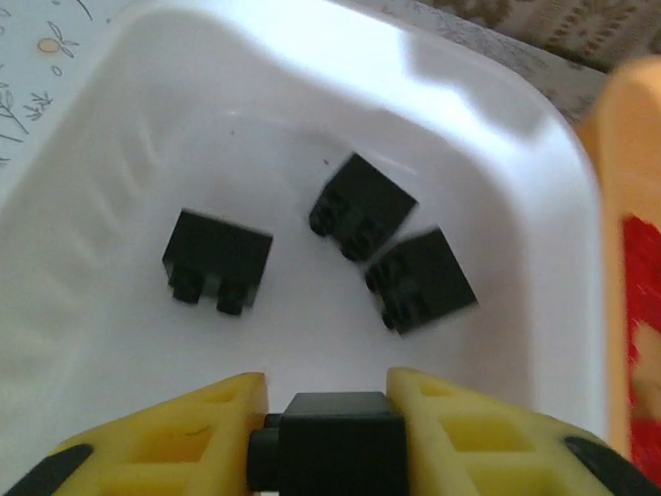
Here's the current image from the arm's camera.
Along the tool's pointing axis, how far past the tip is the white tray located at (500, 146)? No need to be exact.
approximately 0.10 meters
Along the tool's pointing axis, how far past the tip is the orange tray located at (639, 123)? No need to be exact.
approximately 0.14 meters
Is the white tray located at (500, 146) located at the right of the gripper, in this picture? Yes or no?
yes
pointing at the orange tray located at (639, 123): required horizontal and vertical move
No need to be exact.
0.15 meters right, then 0.03 meters up
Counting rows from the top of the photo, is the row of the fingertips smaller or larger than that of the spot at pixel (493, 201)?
larger
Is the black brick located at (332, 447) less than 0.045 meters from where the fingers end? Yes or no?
yes
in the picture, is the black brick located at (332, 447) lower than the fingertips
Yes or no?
yes
